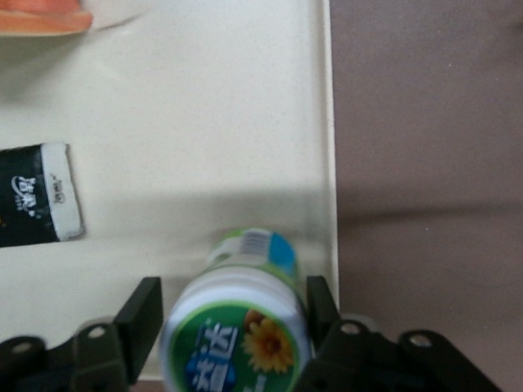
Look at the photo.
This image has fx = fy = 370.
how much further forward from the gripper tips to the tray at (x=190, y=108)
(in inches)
2.5in
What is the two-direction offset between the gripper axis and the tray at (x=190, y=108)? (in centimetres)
left: 3.0cm and up: 7.6cm
